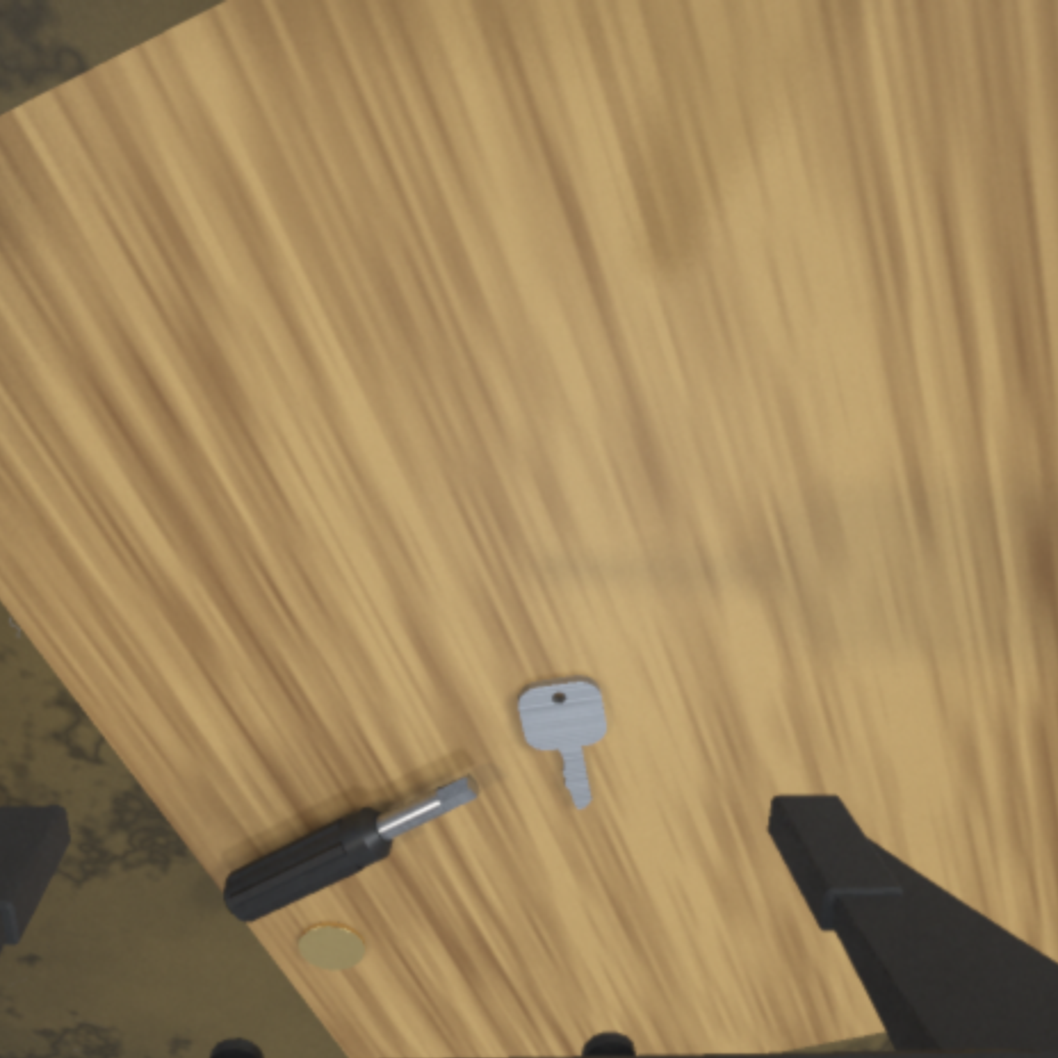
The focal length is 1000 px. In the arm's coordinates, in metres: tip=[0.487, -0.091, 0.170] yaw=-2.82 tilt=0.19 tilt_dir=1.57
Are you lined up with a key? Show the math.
Key: pixel (564, 723)
Going straight down, the gripper lands at: (443, 495)
Gap right in the image ≈ 0.033 m
Gap up in the image ≈ -0.068 m
Image right, in the arm's axes = (cos(yaw), sin(yaw)) = (cos(-2.82), sin(-2.82)) = (-0.949, -0.316)
Image up, in the arm's axes = (-sin(yaw), cos(yaw)) = (0.316, -0.949)
Move = gap right × image right + gap up × image up = 0.033 × (-0.949, -0.316) + (-0.068) × (0.316, -0.949) = (-0.053, 0.054) m
Goal = tip + move = (0.487, -0.091) + (-0.053, 0.054) = (0.434, -0.037) m
Length of the move = √((-0.053)² + 0.054²) = 0.076 m
Lined up (within 0.02 m)? 0.076 ≥ 0.02, so no
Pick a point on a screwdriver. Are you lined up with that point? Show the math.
Screwdriver: pixel (334, 851)
Going straight down, the gripper lands at: (443, 495)
Gap right in the image ≈ -0.030 m
Gap up in the image ≈ -0.107 m
Image right, in the arm's axes = (cos(yaw), sin(yaw)) = (cos(-2.82), sin(-2.82)) = (-0.949, -0.316)
Image up, in the arm's axes = (-sin(yaw), cos(yaw)) = (0.316, -0.949)
Move = gap right × image right + gap up × image up = -0.030 × (-0.949, -0.316) + (-0.107) × (0.316, -0.949) = (-0.005, 0.111) m
Goal = tip + move = (0.487, -0.091) + (-0.005, 0.111) = (0.482, 0.020) m
Length of the move = √((-0.005)² + 0.111²) = 0.111 m
Lined up (within 0.02 m)? 0.111 ≥ 0.02, so no
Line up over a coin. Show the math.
Coin: pixel (331, 945)
Going straight down, the gripper lands at: (443, 495)
Gap right in the image ≈ -0.035 m
Gap up in the image ≈ -0.165 m
Image right, in the arm's axes = (cos(yaw), sin(yaw)) = (cos(-2.82), sin(-2.82)) = (-0.949, -0.316)
Image up, in the arm's axes = (-sin(yaw), cos(yaw)) = (0.316, -0.949)
Move = gap right × image right + gap up × image up = -0.035 × (-0.949, -0.316) + (-0.165) × (0.316, -0.949) = (-0.019, 0.168) m
Goal = tip + move = (0.487, -0.091) + (-0.019, 0.168) = (0.468, 0.077) m
Length of the move = √((-0.019)² + 0.168²) = 0.169 m
Lined up before the move (within 0.02 m)? 0.169 ≥ 0.02, so no
